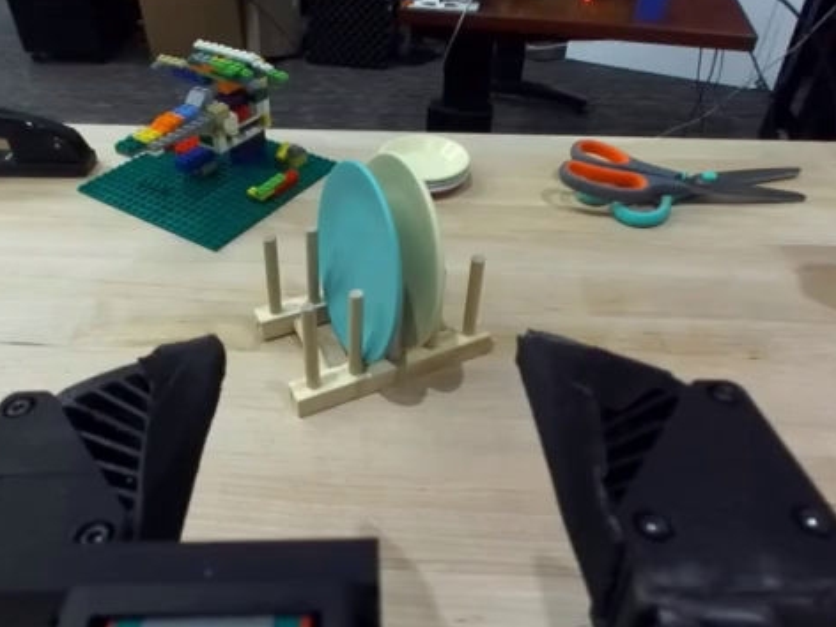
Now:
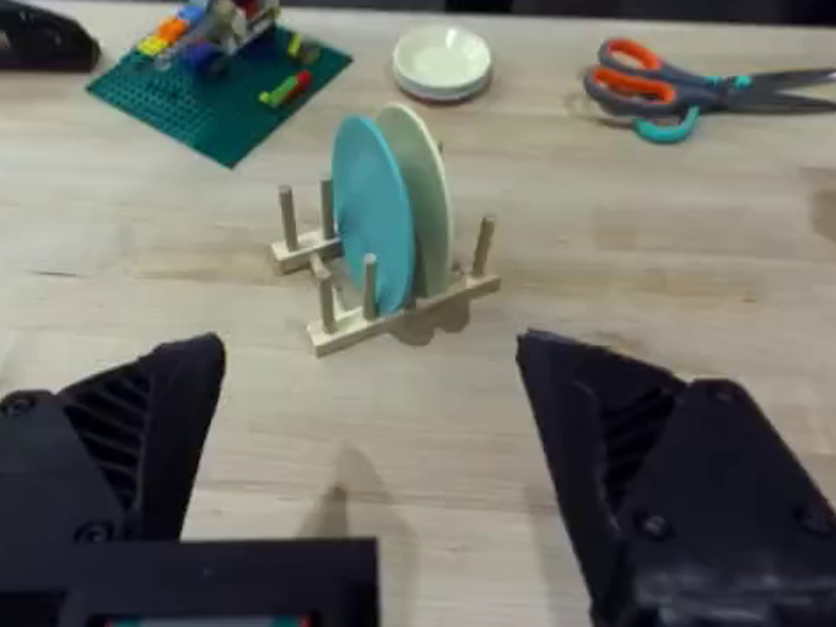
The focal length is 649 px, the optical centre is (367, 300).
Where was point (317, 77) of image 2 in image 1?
[304, 177]
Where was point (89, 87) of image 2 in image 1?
[82, 187]
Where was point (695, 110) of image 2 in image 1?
[668, 198]
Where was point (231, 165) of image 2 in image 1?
[216, 249]
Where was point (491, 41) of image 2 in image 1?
[468, 147]
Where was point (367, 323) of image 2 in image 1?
[354, 378]
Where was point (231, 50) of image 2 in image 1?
[222, 150]
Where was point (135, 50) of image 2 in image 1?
[129, 138]
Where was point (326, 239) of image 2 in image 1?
[311, 304]
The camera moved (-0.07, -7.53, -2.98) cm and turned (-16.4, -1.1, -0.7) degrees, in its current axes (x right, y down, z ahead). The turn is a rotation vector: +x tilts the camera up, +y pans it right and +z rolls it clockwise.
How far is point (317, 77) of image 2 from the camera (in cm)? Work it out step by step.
In image 1: (304, 177)
Lens distortion: small
With the camera's turn undone = (304, 177) rotated by (16.4, 1.1, 0.7) degrees = (314, -33)
Disparity in y = -33 - 77 = -110 px
Pixels from centre = -33 - 300 = -333 px
Depth = (focal length · move down - pixels from centre · move ahead) / disparity = (649 · (-7.53) - (-333) · (-2.98)) / (-110) = (-4886.97 - 992.34) / (-110) = -5879.31 / (-110) = 53.4 cm
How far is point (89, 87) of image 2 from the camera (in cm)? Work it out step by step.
In image 1: (82, 187)
Lens distortion: small
With the camera's turn undone = (82, 187) rotated by (16.4, 1.1, 0.7) degrees = (72, -22)
Disparity in y = -22 - 87 = -109 px
Pixels from centre = -22 - 300 = -322 px
Depth = (focal length · move down - pixels from centre · move ahead) / disparity = (649 · (-7.53) - (-322) · (-2.98)) / (-109) = (-4886.97 - 959.56) / (-109) = -5846.53 / (-109) = 53.6 cm
